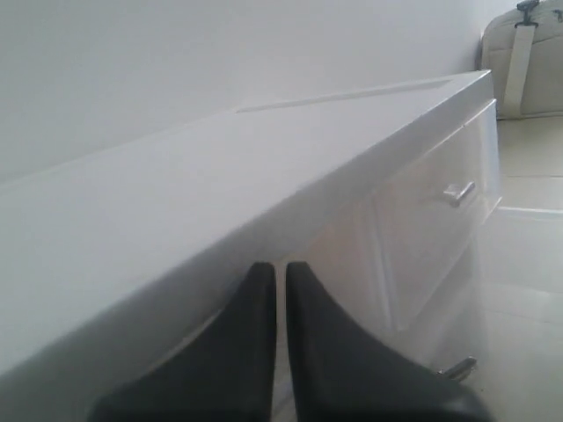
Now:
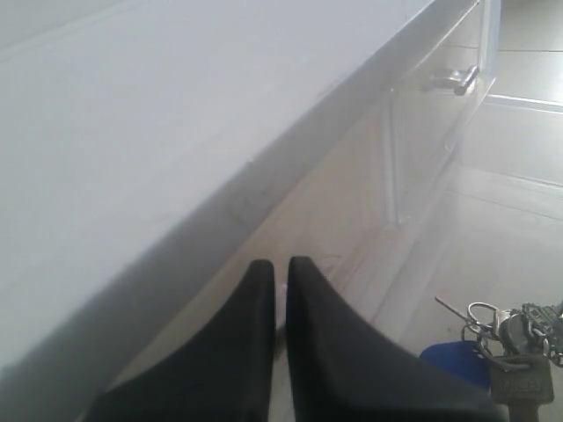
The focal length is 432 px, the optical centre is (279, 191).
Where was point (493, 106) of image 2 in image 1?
[508, 224]
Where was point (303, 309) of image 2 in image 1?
on the gripper
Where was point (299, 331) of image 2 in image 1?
on the gripper
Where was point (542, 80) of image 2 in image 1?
[553, 200]
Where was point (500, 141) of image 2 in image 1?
[517, 255]
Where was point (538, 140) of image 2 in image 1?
[555, 254]
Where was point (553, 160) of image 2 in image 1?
out of view
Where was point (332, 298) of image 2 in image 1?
on the gripper
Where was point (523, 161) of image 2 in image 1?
[542, 274]
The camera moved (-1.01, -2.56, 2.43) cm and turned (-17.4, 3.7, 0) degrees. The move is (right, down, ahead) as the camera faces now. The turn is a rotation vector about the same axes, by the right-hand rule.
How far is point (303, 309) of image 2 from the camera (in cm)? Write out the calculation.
Match in image 1: it moves with the camera, so can't triangulate
Depth by eye ≈ 8.7 cm
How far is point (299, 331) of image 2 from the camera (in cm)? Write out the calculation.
Match in image 1: it moves with the camera, so can't triangulate
Depth by eye ≈ 8.8 cm
